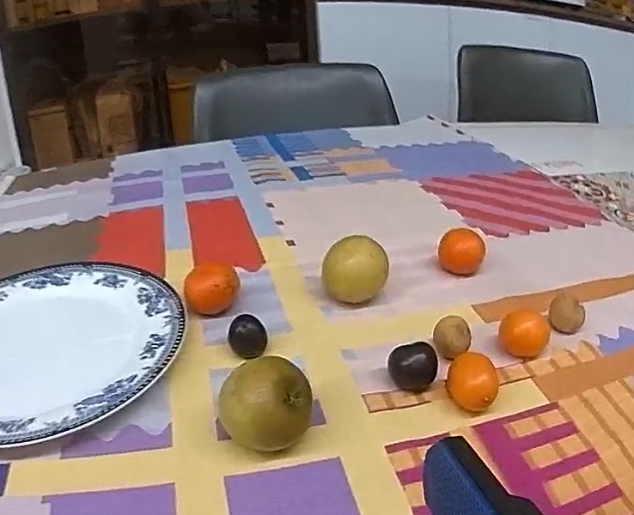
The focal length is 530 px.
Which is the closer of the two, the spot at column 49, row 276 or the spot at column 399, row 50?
the spot at column 49, row 276
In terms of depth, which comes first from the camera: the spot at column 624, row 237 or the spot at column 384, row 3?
the spot at column 624, row 237
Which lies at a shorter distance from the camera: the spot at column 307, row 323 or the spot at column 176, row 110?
the spot at column 307, row 323
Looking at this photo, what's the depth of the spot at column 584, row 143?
~855 mm
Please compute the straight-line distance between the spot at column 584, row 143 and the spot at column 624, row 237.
~424 mm
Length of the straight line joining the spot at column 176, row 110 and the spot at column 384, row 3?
~629 mm
